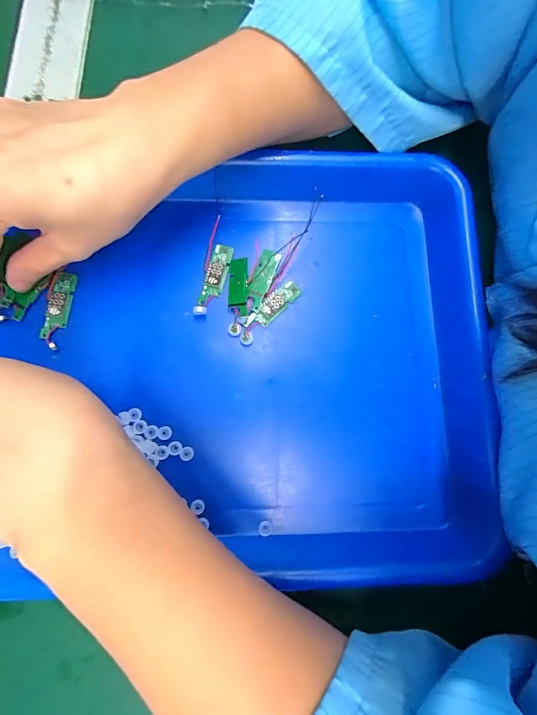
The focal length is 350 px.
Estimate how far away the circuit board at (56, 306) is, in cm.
21.3
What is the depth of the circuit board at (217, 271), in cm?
22.3
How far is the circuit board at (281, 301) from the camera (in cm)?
22.1
